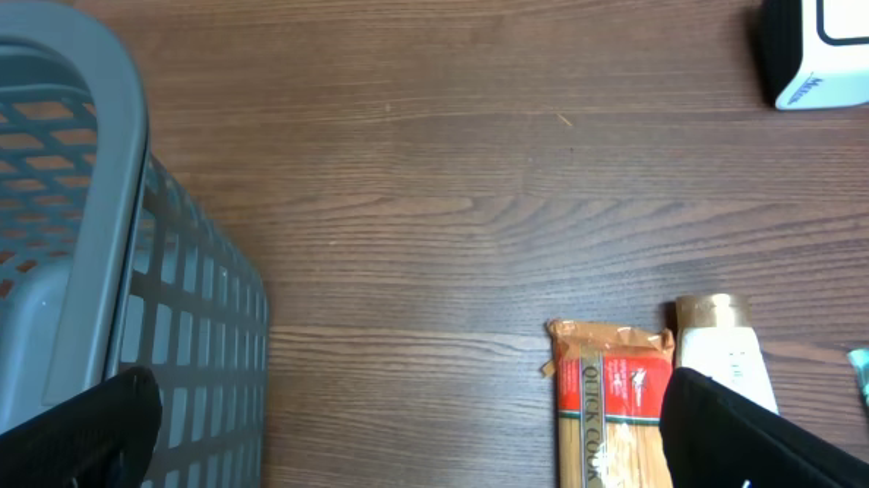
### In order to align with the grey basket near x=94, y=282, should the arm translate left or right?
left

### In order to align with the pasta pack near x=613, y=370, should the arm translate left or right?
right

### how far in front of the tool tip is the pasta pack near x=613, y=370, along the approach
~20.0 cm

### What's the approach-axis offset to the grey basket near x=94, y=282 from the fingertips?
~5.5 cm

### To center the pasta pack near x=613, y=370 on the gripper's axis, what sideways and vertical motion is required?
right by 15.7 cm / down by 18.0 cm

